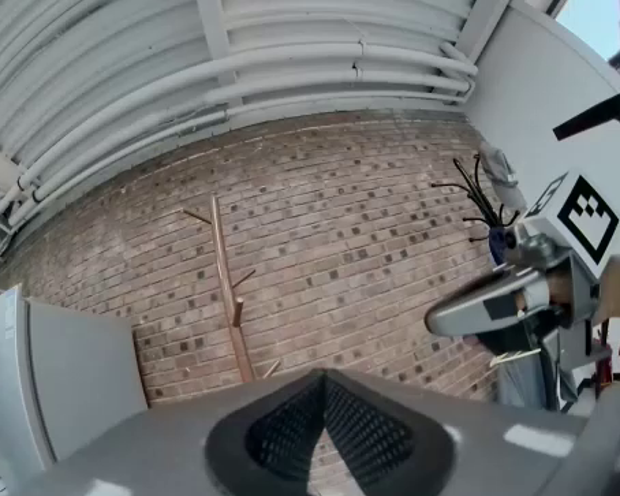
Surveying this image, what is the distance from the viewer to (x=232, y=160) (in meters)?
1.146

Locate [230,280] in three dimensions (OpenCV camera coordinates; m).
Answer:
(-0.223, 0.088, 0.553)

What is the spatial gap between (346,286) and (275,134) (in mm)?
1027

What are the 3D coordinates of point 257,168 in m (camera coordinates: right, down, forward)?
(-0.294, -0.443, 1.119)

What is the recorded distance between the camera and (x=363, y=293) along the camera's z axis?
866 millimetres

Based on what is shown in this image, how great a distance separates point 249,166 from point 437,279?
3.837 ft

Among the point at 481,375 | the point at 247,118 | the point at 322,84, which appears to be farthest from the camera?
the point at 247,118

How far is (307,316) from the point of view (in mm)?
827

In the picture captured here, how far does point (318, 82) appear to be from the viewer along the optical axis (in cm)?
107.1

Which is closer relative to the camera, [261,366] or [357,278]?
[261,366]

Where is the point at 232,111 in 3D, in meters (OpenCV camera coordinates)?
(-0.471, -0.832, 1.123)

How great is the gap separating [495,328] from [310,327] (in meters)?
0.756

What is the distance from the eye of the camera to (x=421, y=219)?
101.9 cm

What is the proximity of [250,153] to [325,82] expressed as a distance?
62.4 centimetres

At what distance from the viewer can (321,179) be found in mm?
1093

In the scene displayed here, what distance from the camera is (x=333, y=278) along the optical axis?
0.889 metres

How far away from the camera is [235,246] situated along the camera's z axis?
0.941 meters

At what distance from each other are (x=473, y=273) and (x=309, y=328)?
2.974 ft

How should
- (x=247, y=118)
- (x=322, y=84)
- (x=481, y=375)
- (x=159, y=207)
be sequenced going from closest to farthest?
1. (x=481, y=375)
2. (x=159, y=207)
3. (x=322, y=84)
4. (x=247, y=118)

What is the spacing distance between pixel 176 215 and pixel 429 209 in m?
1.369

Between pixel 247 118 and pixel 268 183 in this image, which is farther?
pixel 247 118

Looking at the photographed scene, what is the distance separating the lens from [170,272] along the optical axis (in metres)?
0.891
